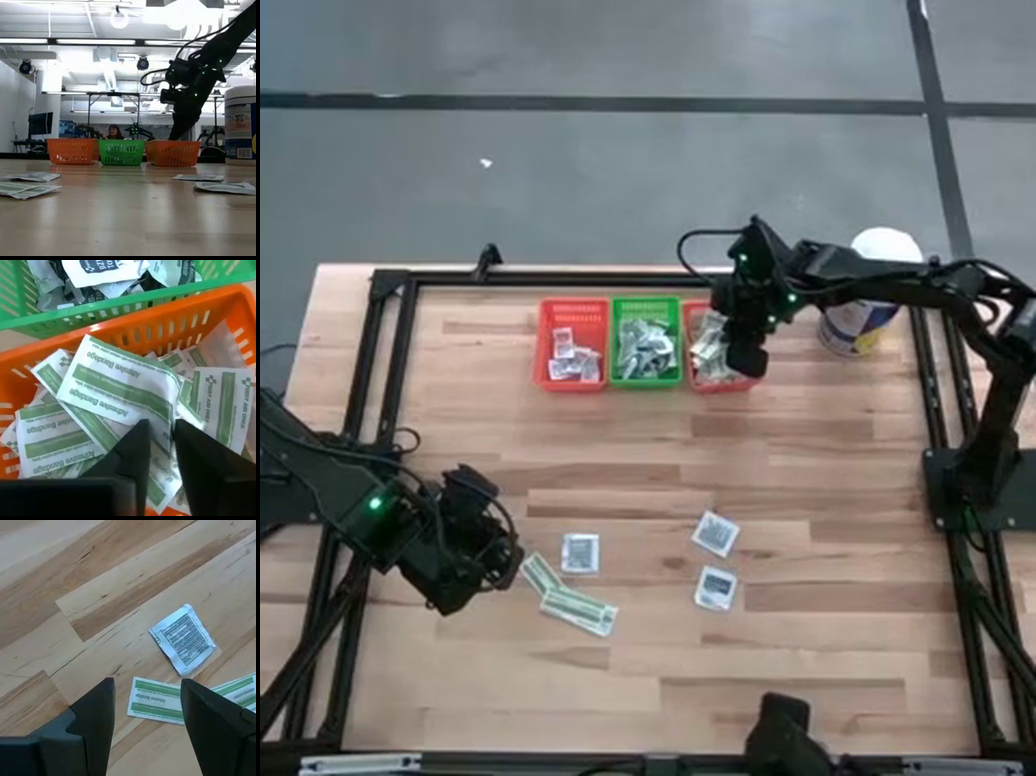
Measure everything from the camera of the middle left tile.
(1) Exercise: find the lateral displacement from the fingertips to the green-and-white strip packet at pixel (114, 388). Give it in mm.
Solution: 26 mm to the left
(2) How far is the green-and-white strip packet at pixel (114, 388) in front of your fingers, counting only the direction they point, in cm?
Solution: 1.5 cm
